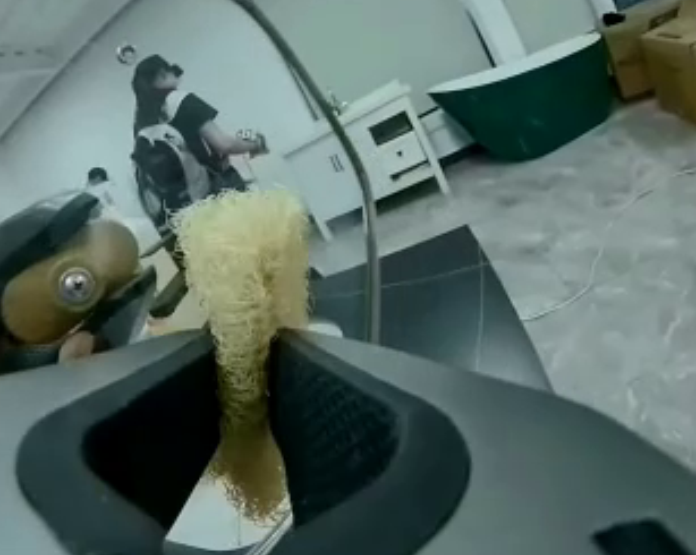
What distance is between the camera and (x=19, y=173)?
3.098 meters

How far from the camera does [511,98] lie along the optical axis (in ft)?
6.361

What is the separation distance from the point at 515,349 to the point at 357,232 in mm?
2295

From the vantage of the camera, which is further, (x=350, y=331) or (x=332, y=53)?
(x=332, y=53)

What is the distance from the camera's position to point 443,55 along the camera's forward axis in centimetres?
246.0

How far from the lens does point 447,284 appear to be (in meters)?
0.426

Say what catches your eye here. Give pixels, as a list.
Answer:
- scrubber (248, 275)

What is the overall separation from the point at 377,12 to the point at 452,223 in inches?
71.30

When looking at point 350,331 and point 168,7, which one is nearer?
point 350,331

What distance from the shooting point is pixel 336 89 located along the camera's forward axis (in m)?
2.625

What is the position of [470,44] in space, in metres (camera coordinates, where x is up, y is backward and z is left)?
(1.791, -2.404, -1.114)

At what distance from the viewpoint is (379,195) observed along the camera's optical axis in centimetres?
247.7

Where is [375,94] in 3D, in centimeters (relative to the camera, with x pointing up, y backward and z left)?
(136.2, -240.1, -26.4)

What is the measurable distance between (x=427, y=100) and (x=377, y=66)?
0.510m

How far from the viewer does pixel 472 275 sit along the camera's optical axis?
418 mm

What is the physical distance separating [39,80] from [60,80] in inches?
9.94

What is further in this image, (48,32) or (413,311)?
(48,32)

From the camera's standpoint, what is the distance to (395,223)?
2.415 meters
